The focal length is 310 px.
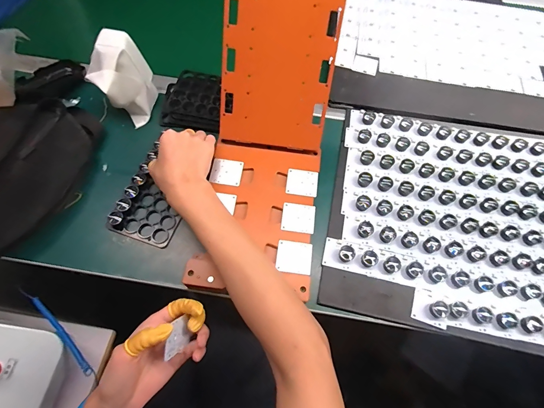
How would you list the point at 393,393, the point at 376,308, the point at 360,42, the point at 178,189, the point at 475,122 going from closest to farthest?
the point at 178,189 → the point at 376,308 → the point at 475,122 → the point at 360,42 → the point at 393,393

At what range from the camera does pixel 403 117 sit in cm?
58.0

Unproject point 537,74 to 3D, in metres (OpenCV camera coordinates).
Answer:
(0.543, -0.264, 0.641)

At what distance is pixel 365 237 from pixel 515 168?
308mm

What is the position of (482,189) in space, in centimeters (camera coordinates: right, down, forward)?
(35.4, -2.4, 52.8)

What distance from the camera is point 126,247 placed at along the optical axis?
495 mm

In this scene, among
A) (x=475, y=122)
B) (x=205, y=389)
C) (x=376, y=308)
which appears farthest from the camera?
(x=475, y=122)

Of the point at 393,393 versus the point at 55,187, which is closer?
the point at 55,187

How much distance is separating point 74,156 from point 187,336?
0.337m

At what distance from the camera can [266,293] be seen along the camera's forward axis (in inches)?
12.98

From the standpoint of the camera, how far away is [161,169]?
16.52 inches

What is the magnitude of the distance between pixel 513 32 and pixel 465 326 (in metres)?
0.659

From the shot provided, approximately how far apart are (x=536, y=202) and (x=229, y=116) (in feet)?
1.728

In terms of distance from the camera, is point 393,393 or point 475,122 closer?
point 475,122

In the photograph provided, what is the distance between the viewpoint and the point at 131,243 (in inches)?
19.56

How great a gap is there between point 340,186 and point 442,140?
21.6cm

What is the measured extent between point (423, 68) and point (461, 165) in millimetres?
227

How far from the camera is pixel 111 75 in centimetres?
48.5

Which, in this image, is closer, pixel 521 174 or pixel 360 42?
pixel 521 174

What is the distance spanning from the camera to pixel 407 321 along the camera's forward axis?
0.438m

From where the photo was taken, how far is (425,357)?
870 millimetres

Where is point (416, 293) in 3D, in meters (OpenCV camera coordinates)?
(0.209, 0.129, 0.453)

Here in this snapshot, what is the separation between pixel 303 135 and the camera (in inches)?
19.54
